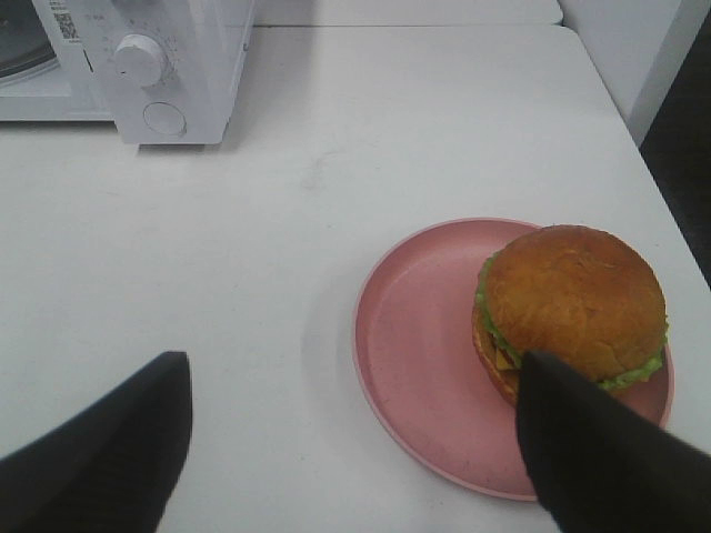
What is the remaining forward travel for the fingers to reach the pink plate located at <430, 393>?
20 cm
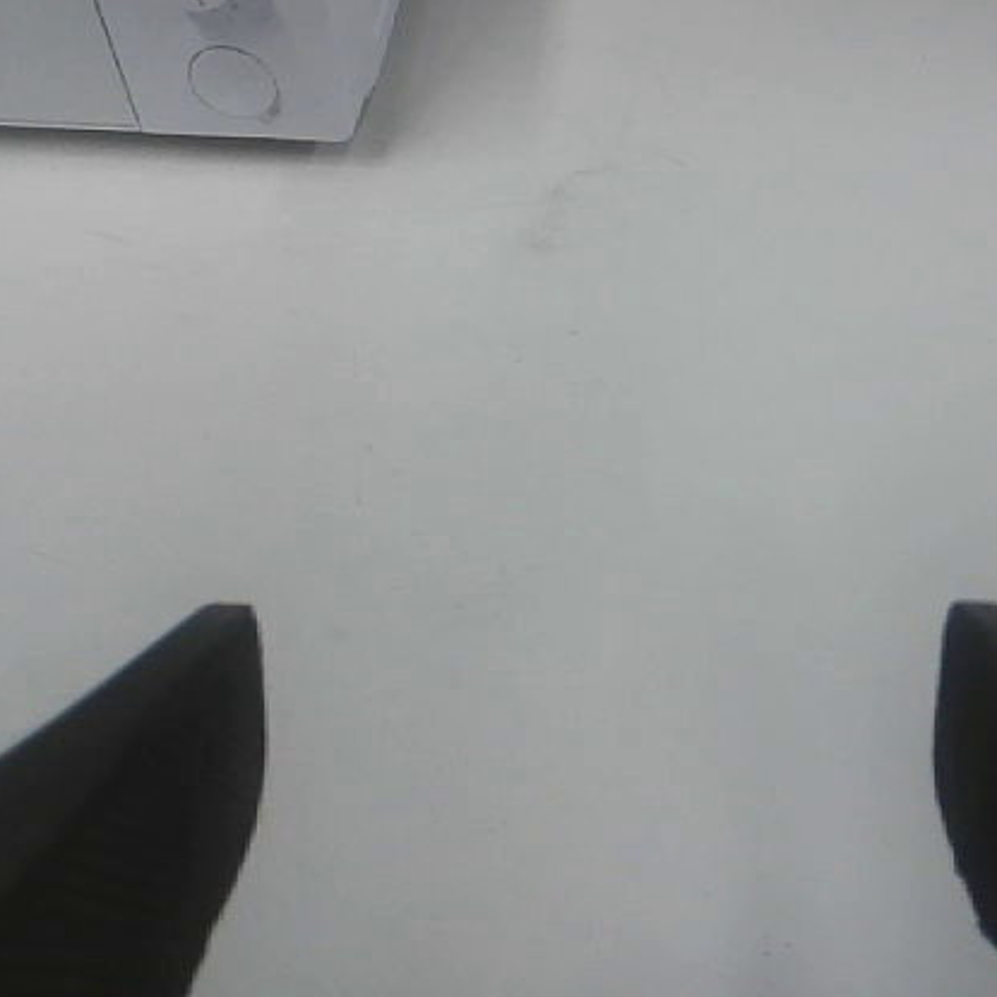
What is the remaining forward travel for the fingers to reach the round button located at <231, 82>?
41 cm
